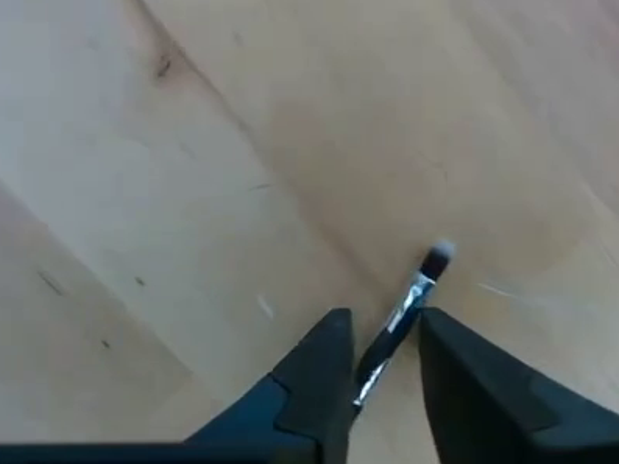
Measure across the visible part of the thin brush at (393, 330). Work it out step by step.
Real span ≈ 3.6 cm
Edge pixels: (357, 390), (448, 241)
Span in pixels = √((448 − 357)² + (390 − 241)²) = 175 px
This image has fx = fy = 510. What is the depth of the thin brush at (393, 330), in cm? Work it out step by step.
Distance from the camera = focal length × real span / span in pixels = 510 × 3.6 / 175 = 10.5 cm
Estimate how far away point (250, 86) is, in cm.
9.5
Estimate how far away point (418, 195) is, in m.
0.100
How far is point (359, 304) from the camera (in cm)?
10.3
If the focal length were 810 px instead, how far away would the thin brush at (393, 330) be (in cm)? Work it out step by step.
Distance from the camera = focal length × real span / span in pixels = 810 × 3.6 / 175 = 16.7 cm
